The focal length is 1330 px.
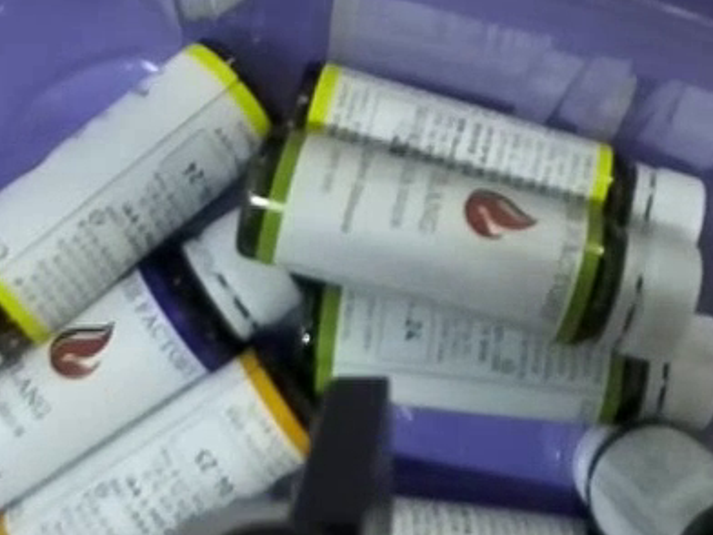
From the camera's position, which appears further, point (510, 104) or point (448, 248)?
point (510, 104)

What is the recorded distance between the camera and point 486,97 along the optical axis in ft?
0.84

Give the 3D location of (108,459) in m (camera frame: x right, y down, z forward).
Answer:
(-0.044, 0.034, 0.243)

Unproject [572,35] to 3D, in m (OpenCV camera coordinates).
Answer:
(0.043, -0.046, 0.260)

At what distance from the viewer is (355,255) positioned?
0.732 ft

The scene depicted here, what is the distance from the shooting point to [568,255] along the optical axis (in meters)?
0.22

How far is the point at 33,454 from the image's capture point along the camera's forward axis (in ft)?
0.79

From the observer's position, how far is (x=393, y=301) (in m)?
0.24

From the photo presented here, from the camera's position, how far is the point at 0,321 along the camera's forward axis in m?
0.23

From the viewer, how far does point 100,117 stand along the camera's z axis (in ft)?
0.80

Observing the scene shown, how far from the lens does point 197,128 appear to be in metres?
0.24

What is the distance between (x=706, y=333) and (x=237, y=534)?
14.6 centimetres

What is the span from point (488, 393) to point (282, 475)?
40mm

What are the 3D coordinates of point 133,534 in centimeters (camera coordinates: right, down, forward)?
(-3.9, 4.7, 24.0)

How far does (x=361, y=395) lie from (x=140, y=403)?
102mm

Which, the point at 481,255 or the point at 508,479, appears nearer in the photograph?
the point at 481,255

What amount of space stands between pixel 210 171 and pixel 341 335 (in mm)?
37

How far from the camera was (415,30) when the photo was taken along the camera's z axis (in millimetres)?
259

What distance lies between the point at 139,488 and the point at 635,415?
91 millimetres

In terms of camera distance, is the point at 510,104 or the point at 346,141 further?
the point at 510,104

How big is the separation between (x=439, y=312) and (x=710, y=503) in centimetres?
6.5
